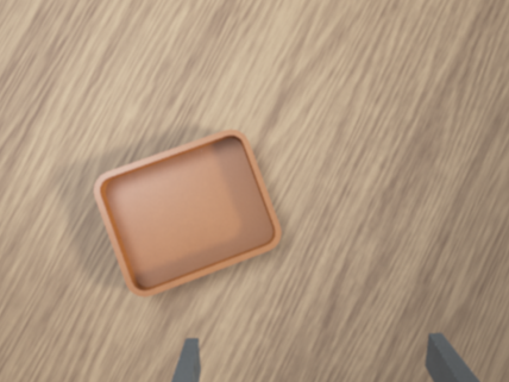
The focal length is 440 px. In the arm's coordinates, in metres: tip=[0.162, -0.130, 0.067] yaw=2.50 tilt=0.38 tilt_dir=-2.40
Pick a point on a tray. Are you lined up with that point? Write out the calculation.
Tray: pixel (187, 212)
Where the gripper would land: (269, 285)
Offset right in the image ≈ -0.049 m
Offset up in the image ≈ 0.046 m
Image right, in the arm's axes = (cos(yaw), sin(yaw)) = (cos(2.50), sin(2.50)) = (-0.801, 0.598)
Image up, in the arm's axes = (-sin(yaw), cos(yaw)) = (-0.598, -0.801)
Move = offset right × image right + offset up × image up = -0.049 × (-0.801, 0.598) + 0.046 × (-0.598, -0.801) = (0.012, -0.066) m
Target = tip + move = (0.162, -0.130) + (0.012, -0.066) = (0.174, -0.196) m
Distance to move = √(0.012² + (-0.066)²) = 0.067 m
Lined up (within 0.02 m)? 0.067 ≥ 0.02, so no
